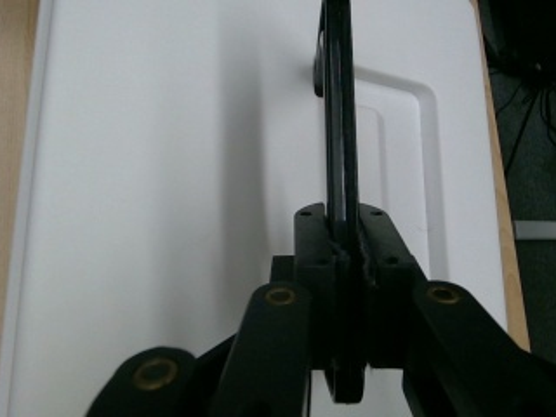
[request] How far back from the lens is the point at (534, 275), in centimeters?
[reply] 125.9cm
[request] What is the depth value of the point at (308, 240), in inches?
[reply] 3.5in
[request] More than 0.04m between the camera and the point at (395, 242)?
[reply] Yes
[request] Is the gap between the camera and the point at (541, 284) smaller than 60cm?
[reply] No
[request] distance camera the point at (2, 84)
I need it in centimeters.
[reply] 24.4cm
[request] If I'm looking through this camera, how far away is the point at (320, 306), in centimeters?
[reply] 7.9cm
